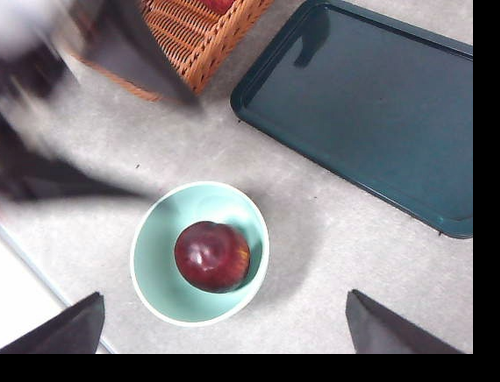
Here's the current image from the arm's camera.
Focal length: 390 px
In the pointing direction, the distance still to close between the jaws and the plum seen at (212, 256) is 17.1 cm.
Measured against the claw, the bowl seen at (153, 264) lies left.
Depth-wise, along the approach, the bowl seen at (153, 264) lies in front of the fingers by 20.0 cm.
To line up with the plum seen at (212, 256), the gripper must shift left.
